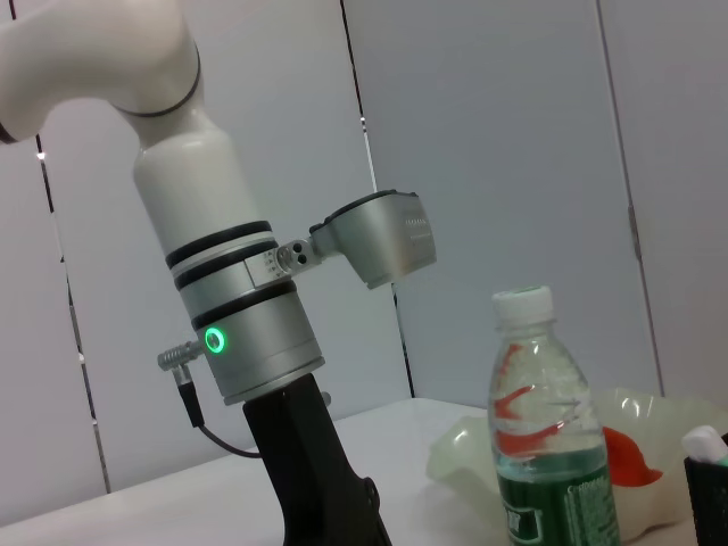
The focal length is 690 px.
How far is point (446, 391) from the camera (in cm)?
88.3
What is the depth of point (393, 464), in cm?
68.0
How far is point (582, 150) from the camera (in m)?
0.636
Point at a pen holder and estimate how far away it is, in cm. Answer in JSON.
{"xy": [706, 478], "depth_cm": 26.8}
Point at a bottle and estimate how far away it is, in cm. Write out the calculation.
Position in the image: (549, 448)
Edge pixels: (491, 429), (595, 413)
Apparent size = sqrt((595 - 491)**2 + (429 - 413)**2) = 105 px
True size ~ 5.4 cm
Distance = focal length * true size / apparent size = 690 * 5.4 / 105 = 35.5 cm
